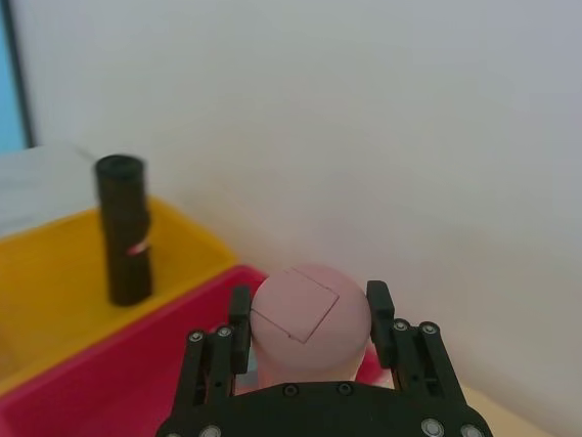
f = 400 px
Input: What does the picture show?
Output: A black gripper is holding a round pink object in front of red and yellow bin-like shapes and a pale wall.
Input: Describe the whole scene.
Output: A dark gripper holds a pale pink, rounded object with thin lines on its surface. Behind it are blurry red and yellow bin-like shapes, with a dark upright cylinder near the yellow one. A plain whitish wall fills much of the background.
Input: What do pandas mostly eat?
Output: Pandas mostly eat bamboo.
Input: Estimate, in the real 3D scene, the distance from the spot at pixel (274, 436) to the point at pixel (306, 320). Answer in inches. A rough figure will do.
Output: Close to 2 inches.
